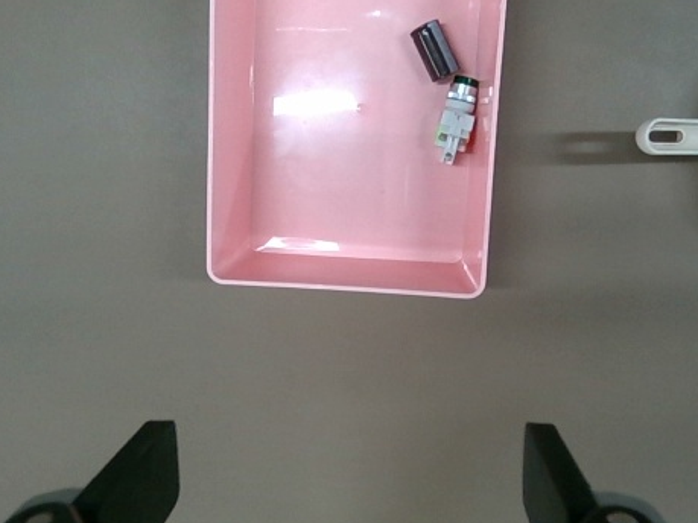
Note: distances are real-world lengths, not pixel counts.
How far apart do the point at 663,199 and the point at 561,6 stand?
0.22 m

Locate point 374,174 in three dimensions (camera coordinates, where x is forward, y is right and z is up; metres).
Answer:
(0.589, 0.027, 0.088)

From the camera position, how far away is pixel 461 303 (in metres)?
0.60

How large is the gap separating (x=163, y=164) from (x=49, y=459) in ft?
1.15

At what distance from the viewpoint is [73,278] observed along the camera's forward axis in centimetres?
63.2

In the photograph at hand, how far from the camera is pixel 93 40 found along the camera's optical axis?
23.19 inches

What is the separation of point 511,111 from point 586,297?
0.20 metres

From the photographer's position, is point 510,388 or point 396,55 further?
point 510,388

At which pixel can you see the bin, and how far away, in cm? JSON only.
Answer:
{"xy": [234, 93], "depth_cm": 54.5}

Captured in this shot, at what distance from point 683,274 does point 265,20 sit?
492mm

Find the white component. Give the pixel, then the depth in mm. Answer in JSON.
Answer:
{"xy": [452, 128], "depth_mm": 549}

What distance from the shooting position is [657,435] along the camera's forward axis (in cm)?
60.9

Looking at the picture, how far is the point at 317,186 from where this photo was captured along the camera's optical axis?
0.60 meters

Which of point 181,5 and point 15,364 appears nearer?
point 181,5

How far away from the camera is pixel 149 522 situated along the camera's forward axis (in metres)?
0.14

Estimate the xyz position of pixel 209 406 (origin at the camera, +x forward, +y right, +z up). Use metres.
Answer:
(0.644, -0.147, -0.154)

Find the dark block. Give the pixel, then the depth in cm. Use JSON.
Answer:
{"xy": [431, 52], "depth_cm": 53.7}

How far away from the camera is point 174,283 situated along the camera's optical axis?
2.046 feet

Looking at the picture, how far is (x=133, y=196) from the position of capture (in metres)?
0.61
